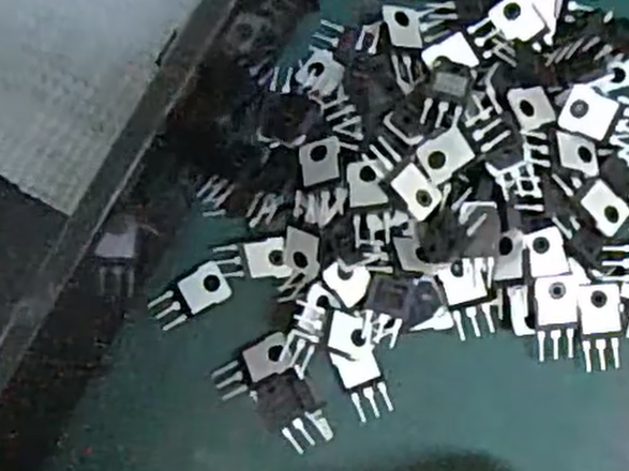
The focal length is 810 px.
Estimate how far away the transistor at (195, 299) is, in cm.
30.8
